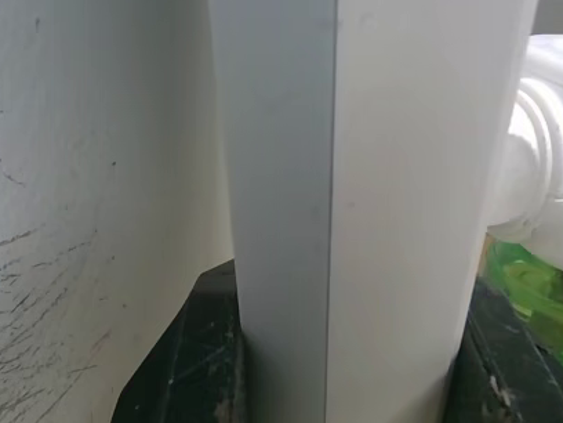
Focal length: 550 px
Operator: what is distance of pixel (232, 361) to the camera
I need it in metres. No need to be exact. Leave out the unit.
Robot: 0.06
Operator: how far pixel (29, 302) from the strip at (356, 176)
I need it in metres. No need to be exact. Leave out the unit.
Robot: 0.06
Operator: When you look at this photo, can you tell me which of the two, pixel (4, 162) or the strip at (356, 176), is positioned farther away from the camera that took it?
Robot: pixel (4, 162)
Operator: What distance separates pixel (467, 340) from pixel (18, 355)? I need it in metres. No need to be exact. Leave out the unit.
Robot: 0.07
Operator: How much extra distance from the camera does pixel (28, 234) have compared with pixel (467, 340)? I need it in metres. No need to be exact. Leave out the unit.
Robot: 0.02
